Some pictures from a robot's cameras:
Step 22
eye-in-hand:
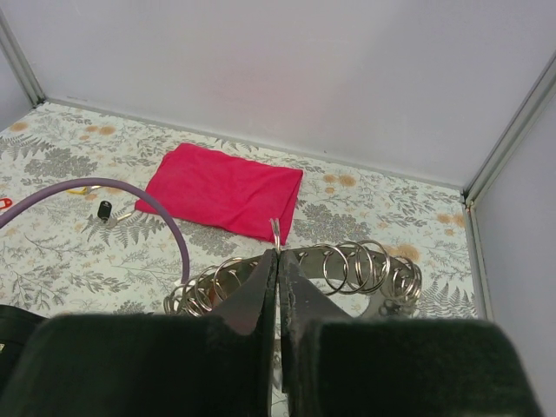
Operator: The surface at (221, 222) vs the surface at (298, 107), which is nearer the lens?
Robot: The surface at (221, 222)
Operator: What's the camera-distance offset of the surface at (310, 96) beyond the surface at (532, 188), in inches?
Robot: 6.2 inches
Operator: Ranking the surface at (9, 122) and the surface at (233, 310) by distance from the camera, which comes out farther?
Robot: The surface at (9, 122)
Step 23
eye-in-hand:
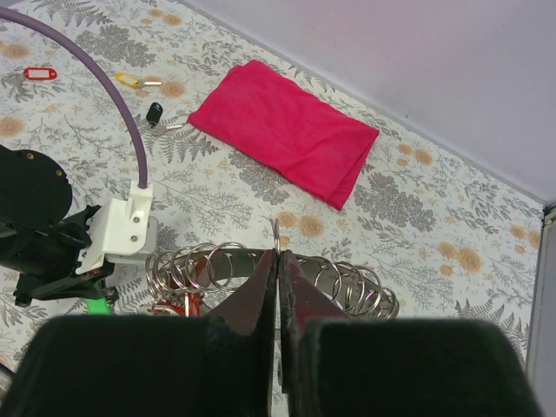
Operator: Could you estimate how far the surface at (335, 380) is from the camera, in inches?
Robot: 1.2 inches
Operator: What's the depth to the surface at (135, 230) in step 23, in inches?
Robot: 11.9 inches
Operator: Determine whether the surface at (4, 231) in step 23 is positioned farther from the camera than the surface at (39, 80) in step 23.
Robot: No
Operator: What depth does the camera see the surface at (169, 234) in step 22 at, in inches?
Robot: 25.3 inches
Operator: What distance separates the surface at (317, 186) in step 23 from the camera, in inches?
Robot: 22.4 inches
